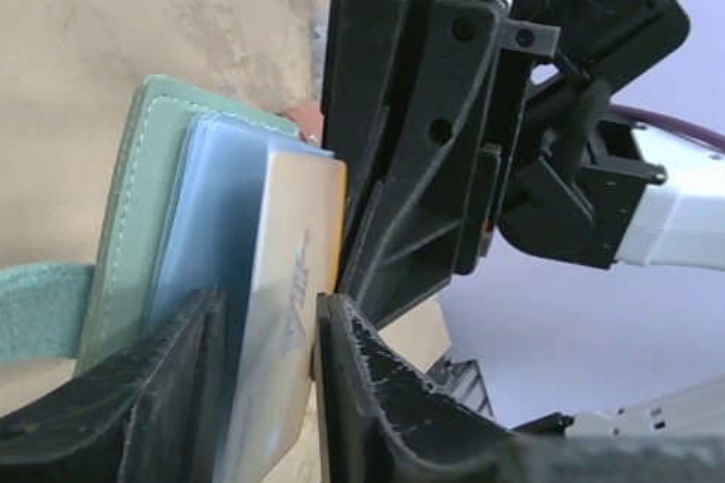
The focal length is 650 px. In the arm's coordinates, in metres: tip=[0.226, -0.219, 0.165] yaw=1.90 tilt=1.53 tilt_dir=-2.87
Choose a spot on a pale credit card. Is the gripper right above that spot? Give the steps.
Pale credit card: at (305, 190)
Going straight down, the gripper lands at: (257, 307)
Error right in the picture ~ -0.004 m
Error up in the picture ~ 0.027 m
Picture right, in the arm's axes = (cos(yaw), sin(yaw)) = (cos(1.90), sin(1.90)) = (-0.323, 0.946)
Picture up, in the arm's axes = (-sin(yaw), cos(yaw)) = (-0.946, -0.323)
Move = error right * picture right + error up * picture up = -0.004 * (-0.323, 0.946) + 0.027 * (-0.946, -0.323) = (-0.024, -0.013) m
Goal = tip + move = (0.226, -0.219) + (-0.024, -0.013) = (0.202, -0.232) m
Length of the move = sqrt((-0.024)**2 + (-0.013)**2) = 0.027 m
Lined up (within 0.02 m)? 0.027 >= 0.02, so no
